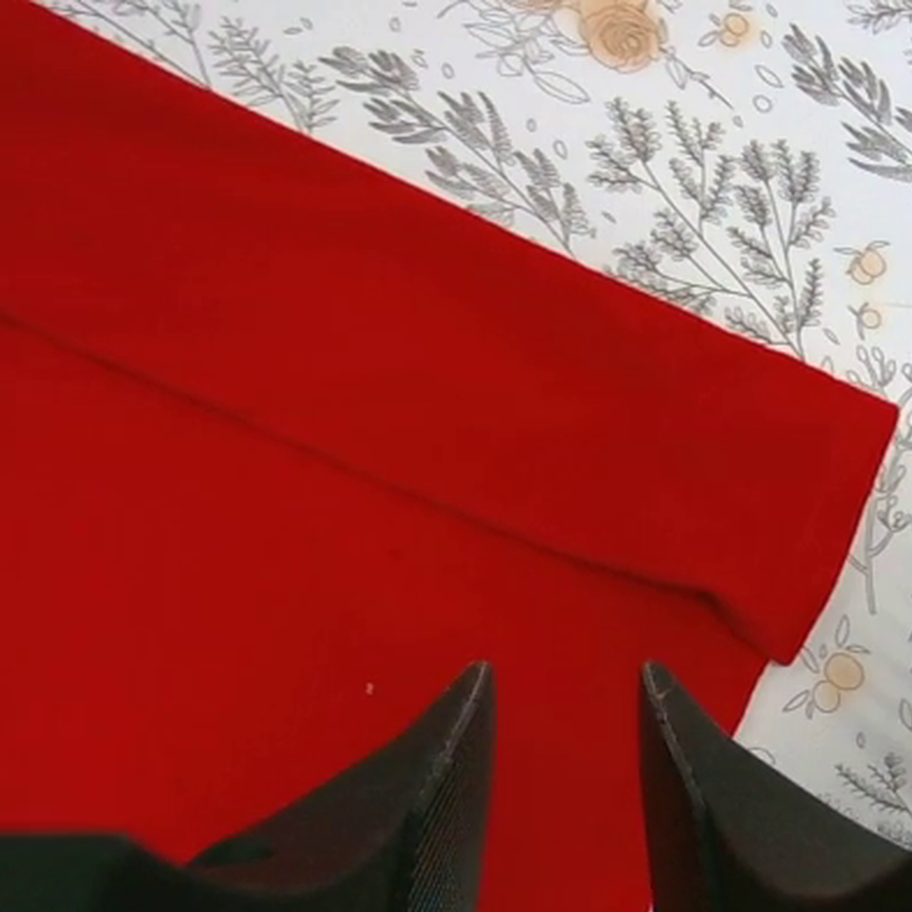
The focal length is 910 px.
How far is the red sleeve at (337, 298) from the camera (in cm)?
30.4
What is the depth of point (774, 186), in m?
0.314
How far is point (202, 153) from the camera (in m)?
0.293
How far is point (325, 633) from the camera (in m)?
0.274
